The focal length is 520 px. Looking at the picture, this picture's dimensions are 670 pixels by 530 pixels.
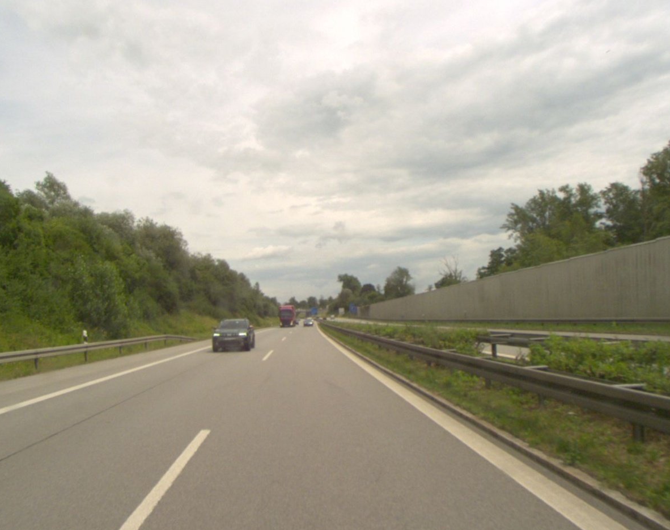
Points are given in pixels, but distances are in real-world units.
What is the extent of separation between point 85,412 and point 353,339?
2164 cm

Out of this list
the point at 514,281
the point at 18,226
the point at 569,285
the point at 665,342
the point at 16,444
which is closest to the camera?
the point at 16,444

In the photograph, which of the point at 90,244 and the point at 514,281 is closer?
the point at 90,244

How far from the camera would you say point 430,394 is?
9.76 m

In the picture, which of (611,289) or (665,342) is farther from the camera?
(611,289)

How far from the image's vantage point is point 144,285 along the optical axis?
165ft

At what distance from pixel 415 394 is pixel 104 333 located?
26.6m

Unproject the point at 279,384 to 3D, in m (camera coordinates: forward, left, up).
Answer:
(12.57, 1.48, -3.01)

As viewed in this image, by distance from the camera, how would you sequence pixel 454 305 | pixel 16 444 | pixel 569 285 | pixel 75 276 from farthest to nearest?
pixel 454 305 → pixel 569 285 → pixel 75 276 → pixel 16 444

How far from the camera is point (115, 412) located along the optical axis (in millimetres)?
8747

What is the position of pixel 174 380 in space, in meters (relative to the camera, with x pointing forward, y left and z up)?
(13.56, 4.51, -3.18)

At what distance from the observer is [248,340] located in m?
24.2

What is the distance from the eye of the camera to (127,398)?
418 inches

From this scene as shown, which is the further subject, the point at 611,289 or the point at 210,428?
the point at 611,289

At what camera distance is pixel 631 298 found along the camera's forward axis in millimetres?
29690

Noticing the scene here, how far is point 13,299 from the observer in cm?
2520

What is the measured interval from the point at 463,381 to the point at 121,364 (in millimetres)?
14178

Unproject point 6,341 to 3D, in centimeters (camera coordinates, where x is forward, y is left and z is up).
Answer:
(2198, 1510, -348)

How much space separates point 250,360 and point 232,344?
15.3 feet

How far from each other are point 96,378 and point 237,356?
8.27 meters

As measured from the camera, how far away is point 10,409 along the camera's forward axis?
30.5 ft

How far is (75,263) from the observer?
106 ft

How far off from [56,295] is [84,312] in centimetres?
321
